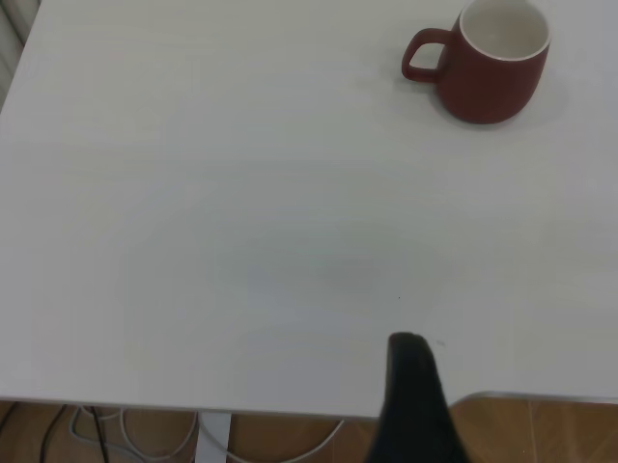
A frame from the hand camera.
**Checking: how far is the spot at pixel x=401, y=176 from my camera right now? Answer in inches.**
20.7

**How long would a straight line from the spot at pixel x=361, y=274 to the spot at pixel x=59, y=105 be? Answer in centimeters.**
32.3

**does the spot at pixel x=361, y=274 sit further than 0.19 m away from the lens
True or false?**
true

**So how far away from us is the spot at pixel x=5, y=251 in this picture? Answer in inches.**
19.2

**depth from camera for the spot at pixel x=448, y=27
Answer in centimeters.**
60.5

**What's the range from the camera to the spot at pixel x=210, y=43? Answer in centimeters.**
59.1

